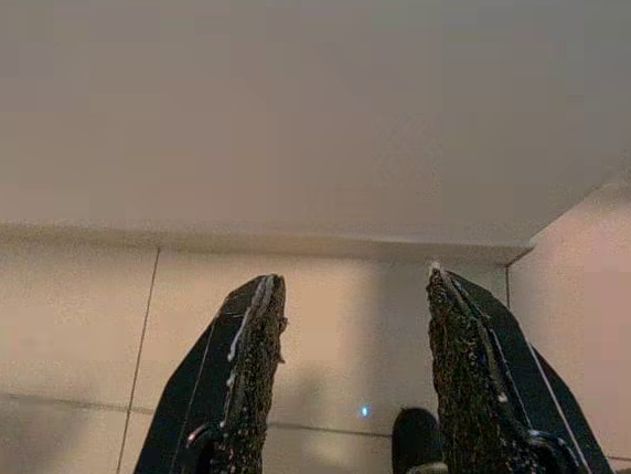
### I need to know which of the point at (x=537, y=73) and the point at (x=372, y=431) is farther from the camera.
the point at (x=372, y=431)

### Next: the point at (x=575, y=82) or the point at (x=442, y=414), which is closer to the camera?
the point at (x=442, y=414)

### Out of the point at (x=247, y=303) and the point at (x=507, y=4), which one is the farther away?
the point at (x=507, y=4)

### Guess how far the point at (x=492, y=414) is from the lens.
7.1 cm

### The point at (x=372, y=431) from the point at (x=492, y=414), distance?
65.1 cm

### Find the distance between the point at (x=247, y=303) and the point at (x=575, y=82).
33.6 cm

